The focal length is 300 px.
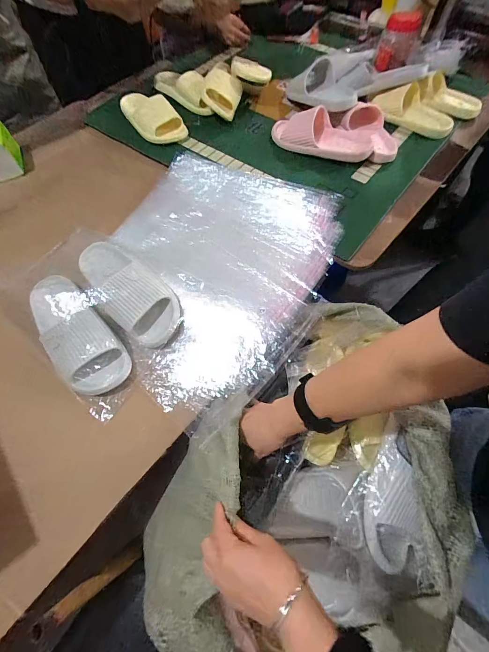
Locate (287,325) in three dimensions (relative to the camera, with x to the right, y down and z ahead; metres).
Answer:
(0.074, 0.000, 0.519)

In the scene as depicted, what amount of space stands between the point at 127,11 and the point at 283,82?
1.502ft

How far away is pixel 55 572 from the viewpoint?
1.319ft

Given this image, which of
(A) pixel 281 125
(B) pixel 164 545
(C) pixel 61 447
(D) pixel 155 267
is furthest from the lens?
(A) pixel 281 125

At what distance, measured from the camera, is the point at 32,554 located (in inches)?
16.43

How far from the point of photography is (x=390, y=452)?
1.513 feet

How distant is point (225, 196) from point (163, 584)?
0.688 meters

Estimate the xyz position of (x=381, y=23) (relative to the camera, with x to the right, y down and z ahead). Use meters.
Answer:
(0.495, -1.092, 1.082)

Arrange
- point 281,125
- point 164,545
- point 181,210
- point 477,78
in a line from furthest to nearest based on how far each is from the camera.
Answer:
point 477,78
point 281,125
point 181,210
point 164,545

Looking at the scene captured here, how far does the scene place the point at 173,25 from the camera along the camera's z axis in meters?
1.047

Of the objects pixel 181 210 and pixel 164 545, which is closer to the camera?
pixel 164 545

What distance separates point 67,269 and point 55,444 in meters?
0.344

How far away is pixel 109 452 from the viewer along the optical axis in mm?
475

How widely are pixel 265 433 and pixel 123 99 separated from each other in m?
0.997

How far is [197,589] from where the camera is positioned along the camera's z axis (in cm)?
34.6

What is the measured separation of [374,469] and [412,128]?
2.941 ft

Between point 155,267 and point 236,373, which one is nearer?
point 236,373

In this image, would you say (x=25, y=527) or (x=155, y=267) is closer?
(x=25, y=527)

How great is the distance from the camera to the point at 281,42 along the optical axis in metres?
1.099

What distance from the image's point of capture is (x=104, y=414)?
0.490 metres

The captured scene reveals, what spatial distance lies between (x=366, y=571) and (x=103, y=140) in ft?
3.733

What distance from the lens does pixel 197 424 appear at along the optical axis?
1.537ft

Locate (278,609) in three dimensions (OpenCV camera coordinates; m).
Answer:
(0.031, 0.251, 0.266)
